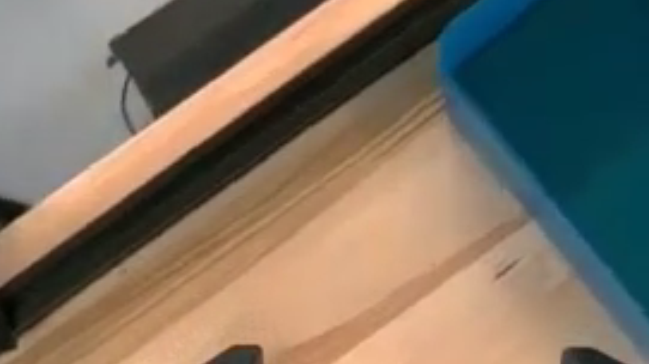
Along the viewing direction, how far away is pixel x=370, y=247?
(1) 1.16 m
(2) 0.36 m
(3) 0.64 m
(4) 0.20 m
(2)
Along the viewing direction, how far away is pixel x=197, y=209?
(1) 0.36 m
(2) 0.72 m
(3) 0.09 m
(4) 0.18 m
(1)
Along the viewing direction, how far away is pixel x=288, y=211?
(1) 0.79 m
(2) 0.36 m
(2)
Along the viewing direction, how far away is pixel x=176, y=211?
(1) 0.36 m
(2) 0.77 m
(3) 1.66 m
(1)
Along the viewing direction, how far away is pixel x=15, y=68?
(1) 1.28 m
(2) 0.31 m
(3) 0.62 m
(1)
